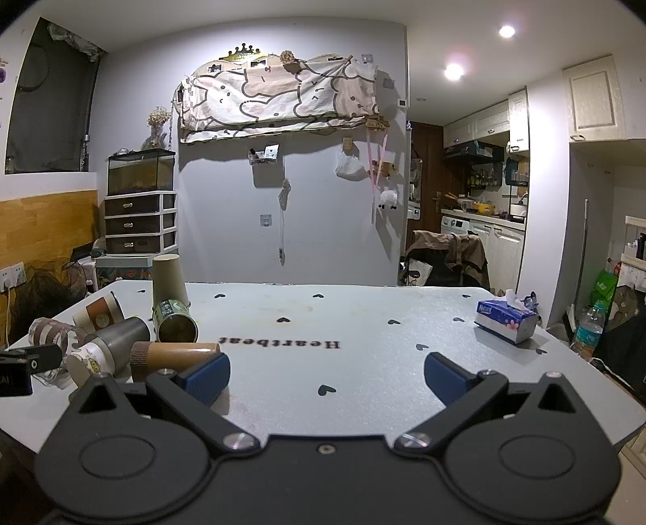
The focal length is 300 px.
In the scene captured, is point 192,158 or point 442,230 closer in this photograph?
point 192,158

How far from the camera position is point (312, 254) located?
147.1cm

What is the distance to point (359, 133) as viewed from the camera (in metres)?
1.302

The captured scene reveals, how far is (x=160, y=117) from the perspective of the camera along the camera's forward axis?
113.0 centimetres

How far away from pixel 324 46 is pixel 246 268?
47.95 inches

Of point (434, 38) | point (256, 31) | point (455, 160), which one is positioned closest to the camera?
point (256, 31)

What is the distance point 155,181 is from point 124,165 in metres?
0.225

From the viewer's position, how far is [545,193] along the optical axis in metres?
1.570

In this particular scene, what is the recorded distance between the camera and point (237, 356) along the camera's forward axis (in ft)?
1.578

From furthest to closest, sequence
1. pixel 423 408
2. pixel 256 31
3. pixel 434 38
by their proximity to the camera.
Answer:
pixel 434 38 → pixel 256 31 → pixel 423 408

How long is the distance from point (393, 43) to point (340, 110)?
526 mm

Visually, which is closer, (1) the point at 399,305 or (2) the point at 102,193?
(1) the point at 399,305

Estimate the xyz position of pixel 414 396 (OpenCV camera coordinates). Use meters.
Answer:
(0.120, 0.163, 0.391)

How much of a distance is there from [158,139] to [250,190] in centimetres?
56.3

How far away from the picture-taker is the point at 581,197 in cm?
133.6

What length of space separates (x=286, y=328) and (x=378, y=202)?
97.9 centimetres

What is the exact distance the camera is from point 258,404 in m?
0.367

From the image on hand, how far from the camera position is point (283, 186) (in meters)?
1.377

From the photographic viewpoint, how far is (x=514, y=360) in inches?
18.23

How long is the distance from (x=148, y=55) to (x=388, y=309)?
1815 mm

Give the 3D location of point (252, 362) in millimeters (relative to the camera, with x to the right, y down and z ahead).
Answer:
(-125, 132, 468)

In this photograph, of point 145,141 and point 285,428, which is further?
point 145,141

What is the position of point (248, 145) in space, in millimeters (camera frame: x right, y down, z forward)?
(-390, -648, 1305)
